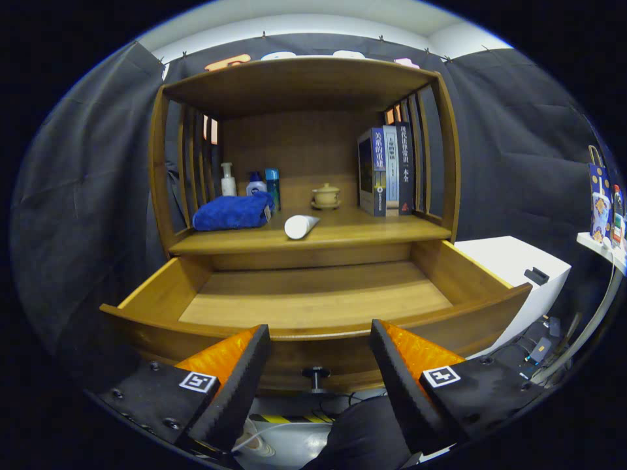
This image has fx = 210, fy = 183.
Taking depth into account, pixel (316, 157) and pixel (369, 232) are 0.361 m apart.
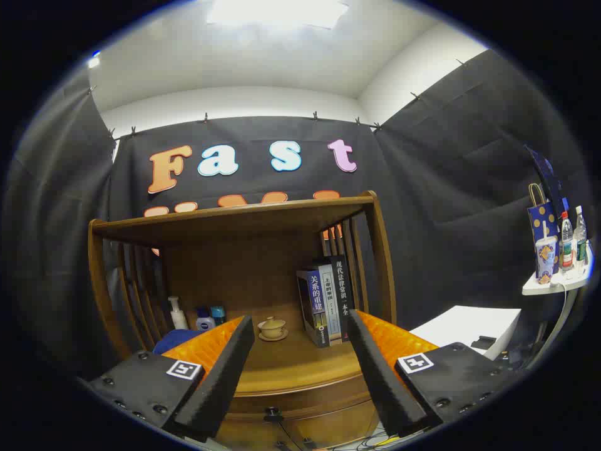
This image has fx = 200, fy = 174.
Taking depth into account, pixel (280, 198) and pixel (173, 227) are 0.936 m apart.
